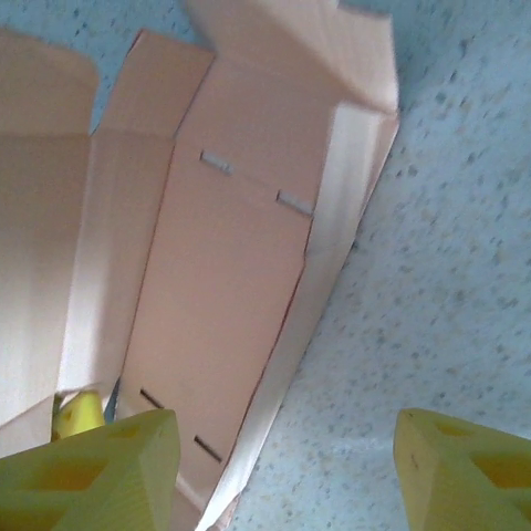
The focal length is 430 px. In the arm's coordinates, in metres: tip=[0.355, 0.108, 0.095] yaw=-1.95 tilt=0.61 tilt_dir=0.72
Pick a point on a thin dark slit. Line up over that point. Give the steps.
Thin dark slit: pixel (207, 448)
Where the gripper would land: (404, 322)
Error right in the image: about -0.105 m
Error up in the image: about -0.091 m
Image right, in the arm's axes = (cos(yaw), sin(yaw)) = (cos(-1.95), sin(-1.95)) = (-0.370, -0.929)
Image up, in the arm's axes = (-sin(yaw), cos(yaw)) = (0.929, -0.370)
Move = error right * image right + error up * image up = -0.105 * (-0.370, -0.929) + (-0.091) * (0.929, -0.370) = (-0.046, 0.131) m
New position = tip + move = (0.355, 0.108) + (-0.046, 0.131) = (0.309, 0.239) m
Distance to move = sqrt((-0.046)^2 + 0.131^2) = 0.139 m
Lined up before moving (within 0.02 m)? 0.139 >= 0.02, so no
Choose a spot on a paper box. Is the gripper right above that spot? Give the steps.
Paper box: pixel (229, 165)
Where the gripper would land: (404, 322)
Error right in the image: about -0.080 m
Error up in the image: about 0.060 m
Image right, in the arm's axes = (cos(yaw), sin(yaw)) = (cos(-1.95), sin(-1.95)) = (-0.370, -0.929)
Image up, in the arm's axes = (-sin(yaw), cos(yaw)) = (0.929, -0.370)
Move = error right * image right + error up * image up = -0.080 * (-0.370, -0.929) + 0.060 * (0.929, -0.370) = (0.085, 0.052) m
New position = tip + move = (0.355, 0.108) + (0.085, 0.052) = (0.440, 0.160) m
Distance to move = sqrt(0.085^2 + 0.052^2) = 0.100 m
Lined up (within 0.02 m)? 0.100 >= 0.02, so no
